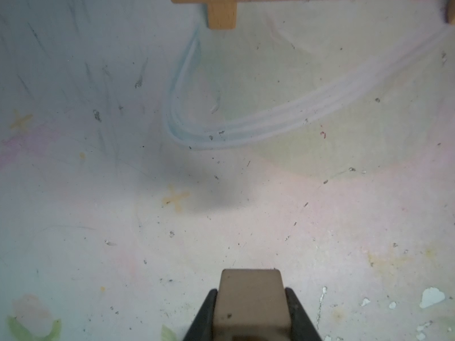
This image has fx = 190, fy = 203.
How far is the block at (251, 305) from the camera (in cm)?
7.9
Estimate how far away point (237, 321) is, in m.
0.072
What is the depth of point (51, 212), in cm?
16.9
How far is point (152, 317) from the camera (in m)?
0.183
